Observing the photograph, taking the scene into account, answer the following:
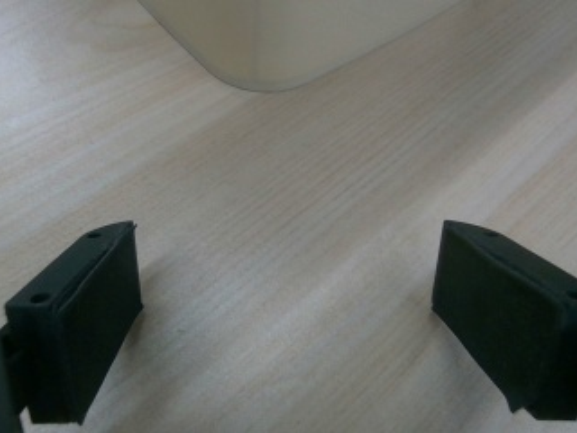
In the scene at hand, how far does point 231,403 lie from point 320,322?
3.1 centimetres

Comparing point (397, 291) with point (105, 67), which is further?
point (105, 67)

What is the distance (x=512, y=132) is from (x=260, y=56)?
0.095 meters

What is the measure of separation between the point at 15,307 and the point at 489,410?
108 mm

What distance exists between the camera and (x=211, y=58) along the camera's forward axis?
0.136 meters

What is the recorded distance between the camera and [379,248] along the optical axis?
0.389 feet

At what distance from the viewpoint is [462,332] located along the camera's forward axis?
88mm

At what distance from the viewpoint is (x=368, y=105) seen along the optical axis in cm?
14.5

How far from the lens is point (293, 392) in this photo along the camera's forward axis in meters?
0.097

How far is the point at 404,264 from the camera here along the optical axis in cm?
11.7

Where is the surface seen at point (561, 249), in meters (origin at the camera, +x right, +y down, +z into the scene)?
(0.083, 0.010, 0.126)

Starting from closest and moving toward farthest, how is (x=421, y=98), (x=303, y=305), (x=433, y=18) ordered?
1. (x=303, y=305)
2. (x=421, y=98)
3. (x=433, y=18)

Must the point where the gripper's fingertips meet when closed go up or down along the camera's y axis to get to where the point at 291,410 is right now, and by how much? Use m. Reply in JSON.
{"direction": "down", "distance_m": 0.041}

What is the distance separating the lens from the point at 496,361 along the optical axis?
78 millimetres

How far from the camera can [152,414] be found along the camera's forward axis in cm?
9.1

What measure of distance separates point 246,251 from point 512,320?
0.067 metres

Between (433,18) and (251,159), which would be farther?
(433,18)

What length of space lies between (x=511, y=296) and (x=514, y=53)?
0.136 metres

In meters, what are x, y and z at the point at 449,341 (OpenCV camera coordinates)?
(0.043, 0.034, 0.108)

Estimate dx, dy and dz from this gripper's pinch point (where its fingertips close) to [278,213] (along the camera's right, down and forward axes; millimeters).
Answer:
(-4, -7, 7)

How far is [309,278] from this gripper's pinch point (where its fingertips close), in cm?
1.2

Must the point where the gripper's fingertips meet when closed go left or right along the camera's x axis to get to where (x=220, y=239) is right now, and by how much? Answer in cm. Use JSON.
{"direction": "left", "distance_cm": 2.1}

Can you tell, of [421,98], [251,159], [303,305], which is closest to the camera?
[303,305]

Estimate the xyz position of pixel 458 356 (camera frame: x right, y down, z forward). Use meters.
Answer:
(0.045, 0.037, 0.107)

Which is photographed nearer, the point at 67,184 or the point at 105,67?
the point at 67,184

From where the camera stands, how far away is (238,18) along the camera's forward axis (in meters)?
0.113

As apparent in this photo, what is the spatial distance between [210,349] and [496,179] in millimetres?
107
